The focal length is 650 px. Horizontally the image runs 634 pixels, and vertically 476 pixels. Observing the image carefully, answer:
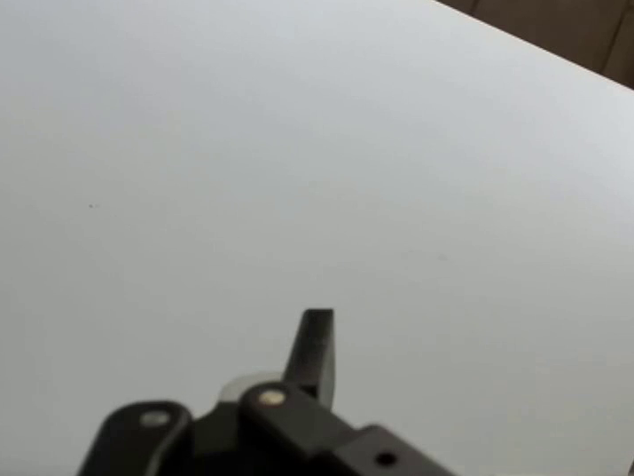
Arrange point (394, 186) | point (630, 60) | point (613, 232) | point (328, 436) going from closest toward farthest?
point (328, 436), point (394, 186), point (613, 232), point (630, 60)

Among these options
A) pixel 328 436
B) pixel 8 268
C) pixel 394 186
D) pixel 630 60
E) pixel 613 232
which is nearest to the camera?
pixel 328 436

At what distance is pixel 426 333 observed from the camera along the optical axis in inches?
19.53

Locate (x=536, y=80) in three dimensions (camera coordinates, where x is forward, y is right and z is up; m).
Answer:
(0.472, 0.163, 0.117)

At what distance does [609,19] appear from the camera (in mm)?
1238

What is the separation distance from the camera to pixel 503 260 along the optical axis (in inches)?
19.57

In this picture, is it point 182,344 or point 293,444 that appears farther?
point 182,344

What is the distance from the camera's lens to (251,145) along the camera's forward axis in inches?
17.13

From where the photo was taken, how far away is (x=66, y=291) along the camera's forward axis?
42.7 centimetres

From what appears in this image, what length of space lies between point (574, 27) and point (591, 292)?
2.895 ft

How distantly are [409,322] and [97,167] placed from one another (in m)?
0.242

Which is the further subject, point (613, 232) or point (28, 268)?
point (613, 232)

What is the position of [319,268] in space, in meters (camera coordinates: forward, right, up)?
(0.465, 0.002, -0.022)

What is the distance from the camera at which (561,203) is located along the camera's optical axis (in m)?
0.497

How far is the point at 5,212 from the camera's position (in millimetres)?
410

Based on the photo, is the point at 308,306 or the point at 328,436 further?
the point at 308,306

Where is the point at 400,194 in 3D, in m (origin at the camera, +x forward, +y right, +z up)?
(0.466, 0.060, 0.032)

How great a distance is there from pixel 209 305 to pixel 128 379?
0.237 feet

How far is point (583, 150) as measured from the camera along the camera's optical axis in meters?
0.492

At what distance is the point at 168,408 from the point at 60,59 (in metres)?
0.341

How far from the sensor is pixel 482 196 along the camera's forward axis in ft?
1.579

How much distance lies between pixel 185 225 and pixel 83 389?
0.418 ft

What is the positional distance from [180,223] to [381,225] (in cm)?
13.9
